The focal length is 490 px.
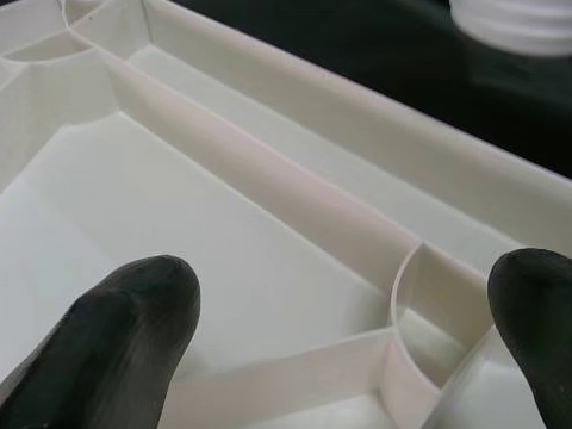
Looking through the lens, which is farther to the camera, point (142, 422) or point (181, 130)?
point (181, 130)

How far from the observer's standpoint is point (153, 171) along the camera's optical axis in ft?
0.729

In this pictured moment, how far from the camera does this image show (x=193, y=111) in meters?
0.207

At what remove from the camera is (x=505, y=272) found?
0.094 m

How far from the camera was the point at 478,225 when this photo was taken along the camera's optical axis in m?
0.181

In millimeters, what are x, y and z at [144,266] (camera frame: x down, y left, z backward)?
(10, 27, -93)

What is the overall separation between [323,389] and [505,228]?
9.2 centimetres

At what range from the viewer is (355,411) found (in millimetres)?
139

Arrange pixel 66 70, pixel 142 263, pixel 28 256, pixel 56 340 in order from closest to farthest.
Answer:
pixel 56 340, pixel 142 263, pixel 28 256, pixel 66 70

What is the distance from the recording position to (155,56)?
0.902ft

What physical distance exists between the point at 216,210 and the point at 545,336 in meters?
0.143

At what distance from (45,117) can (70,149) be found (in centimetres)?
2.0

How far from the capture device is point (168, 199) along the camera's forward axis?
0.210m

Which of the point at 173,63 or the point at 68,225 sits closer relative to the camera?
the point at 68,225

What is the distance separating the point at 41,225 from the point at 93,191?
26 mm

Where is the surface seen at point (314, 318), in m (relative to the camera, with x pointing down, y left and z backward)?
(0.035, -0.010, -0.164)

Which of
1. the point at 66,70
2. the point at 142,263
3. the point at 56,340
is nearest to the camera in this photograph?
the point at 56,340

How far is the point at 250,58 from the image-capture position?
22.8 cm

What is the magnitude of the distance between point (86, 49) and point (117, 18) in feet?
0.093

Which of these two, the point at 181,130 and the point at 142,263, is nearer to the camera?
the point at 142,263

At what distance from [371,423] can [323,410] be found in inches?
0.56

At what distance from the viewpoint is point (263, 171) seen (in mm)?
187

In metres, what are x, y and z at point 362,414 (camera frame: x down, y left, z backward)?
(0.058, -0.023, -0.138)
